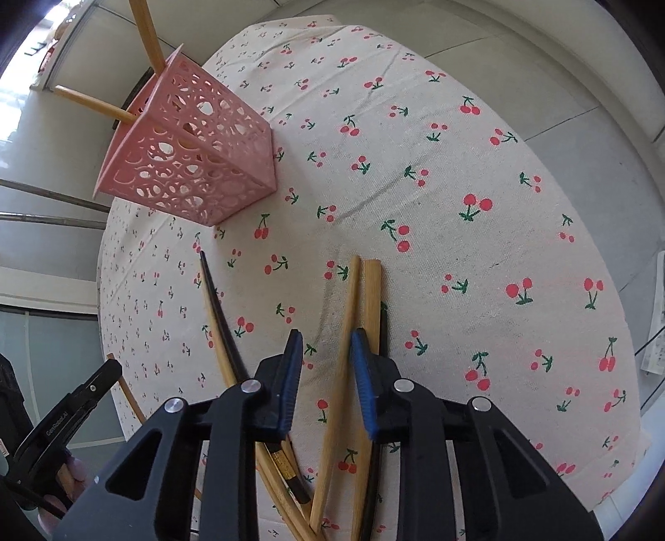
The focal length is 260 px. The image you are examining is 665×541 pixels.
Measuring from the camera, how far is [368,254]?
12.8 cm

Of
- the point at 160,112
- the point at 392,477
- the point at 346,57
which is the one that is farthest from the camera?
the point at 346,57

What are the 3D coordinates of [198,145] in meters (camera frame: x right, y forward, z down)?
(-0.063, 0.102, -0.063)

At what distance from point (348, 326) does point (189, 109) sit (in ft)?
0.45

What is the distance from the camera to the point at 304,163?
6.03 inches

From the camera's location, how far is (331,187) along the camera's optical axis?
14.2 cm

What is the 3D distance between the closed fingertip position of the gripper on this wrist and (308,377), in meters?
0.02

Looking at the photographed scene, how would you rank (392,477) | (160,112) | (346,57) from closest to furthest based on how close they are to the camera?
(160,112) → (392,477) → (346,57)

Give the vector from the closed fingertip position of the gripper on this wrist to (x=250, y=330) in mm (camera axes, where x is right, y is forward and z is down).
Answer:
(-50, 27, -1)

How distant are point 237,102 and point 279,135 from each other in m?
0.04

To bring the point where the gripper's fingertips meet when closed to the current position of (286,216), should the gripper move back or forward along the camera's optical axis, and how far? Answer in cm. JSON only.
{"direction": "forward", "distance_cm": 2.5}

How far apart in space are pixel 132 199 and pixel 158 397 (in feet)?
0.70

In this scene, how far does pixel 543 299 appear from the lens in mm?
85

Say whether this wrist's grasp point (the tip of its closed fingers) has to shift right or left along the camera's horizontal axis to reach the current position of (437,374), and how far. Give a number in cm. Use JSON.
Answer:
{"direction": "right", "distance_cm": 5.0}

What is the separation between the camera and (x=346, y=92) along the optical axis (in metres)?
0.15

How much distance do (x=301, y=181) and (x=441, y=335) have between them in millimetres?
119

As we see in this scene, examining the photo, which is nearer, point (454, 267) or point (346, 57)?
point (454, 267)

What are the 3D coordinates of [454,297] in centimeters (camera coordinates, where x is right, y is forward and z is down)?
(5.8, 10.6, 1.0)

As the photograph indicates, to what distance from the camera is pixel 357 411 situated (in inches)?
4.70

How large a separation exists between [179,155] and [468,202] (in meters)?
0.14

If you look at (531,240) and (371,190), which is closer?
(531,240)

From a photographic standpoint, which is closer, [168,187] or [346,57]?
[168,187]

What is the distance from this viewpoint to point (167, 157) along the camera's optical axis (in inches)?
3.96

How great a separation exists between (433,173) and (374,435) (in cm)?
11.8

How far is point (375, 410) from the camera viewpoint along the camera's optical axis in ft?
0.22

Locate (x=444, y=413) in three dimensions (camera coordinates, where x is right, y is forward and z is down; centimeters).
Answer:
(3.5, 6.2, 4.1)

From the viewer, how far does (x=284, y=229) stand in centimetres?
15.3
